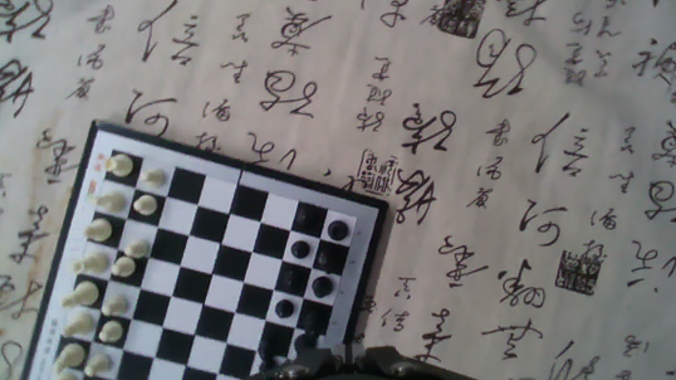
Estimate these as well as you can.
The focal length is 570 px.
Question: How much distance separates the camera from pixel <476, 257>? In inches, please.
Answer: 16.9 inches, roughly.

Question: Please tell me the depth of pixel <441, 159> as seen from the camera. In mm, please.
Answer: That's 430 millimetres.

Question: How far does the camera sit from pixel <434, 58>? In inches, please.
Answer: 17.0 inches.

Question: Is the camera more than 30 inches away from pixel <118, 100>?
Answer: no

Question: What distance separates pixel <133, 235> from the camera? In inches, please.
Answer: About 16.2 inches from the camera.

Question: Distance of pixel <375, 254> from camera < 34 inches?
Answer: yes

